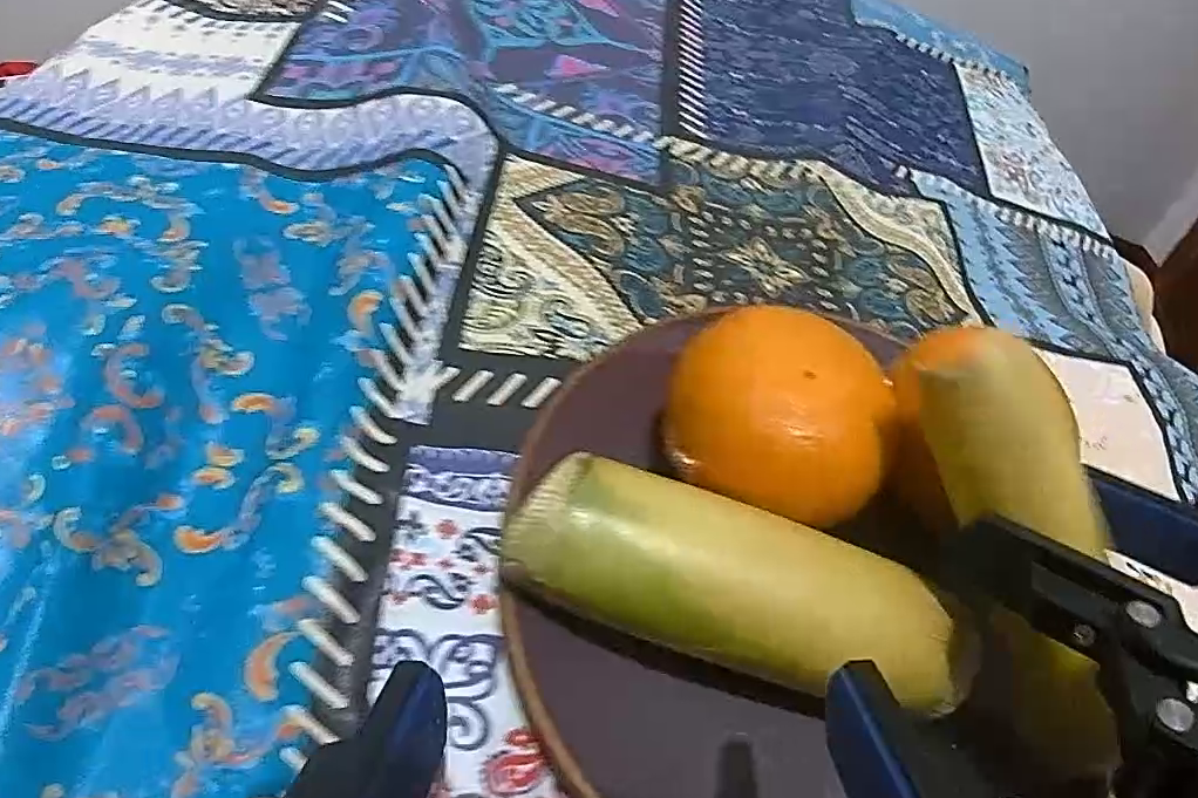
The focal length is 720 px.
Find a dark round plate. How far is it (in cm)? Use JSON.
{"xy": [706, 771], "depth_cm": 15.4}
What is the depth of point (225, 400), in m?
0.179
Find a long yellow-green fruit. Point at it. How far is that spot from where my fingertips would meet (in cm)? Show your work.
Where the fingertips would meet: pixel (638, 676), depth ≈ 13.1 cm
Long yellow-green fruit: pixel (739, 586), depth ≈ 15.1 cm
Ahead = object depth - fingertip depth = 15.1 - 13.1 = 2.0 cm
Right of the fingertips ≈ 2.1 cm
Down from the fingertips ≈ -1.4 cm
Straight-line distance = sqrt(ahead^2 + right^2 + down^2) = sqrt(2.0^2 + 2.1^2 + (-1.4)^2) = 3.2 cm
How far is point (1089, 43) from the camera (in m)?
1.153
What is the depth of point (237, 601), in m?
0.150
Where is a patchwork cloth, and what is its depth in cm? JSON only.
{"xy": [107, 444], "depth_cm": 14.6}
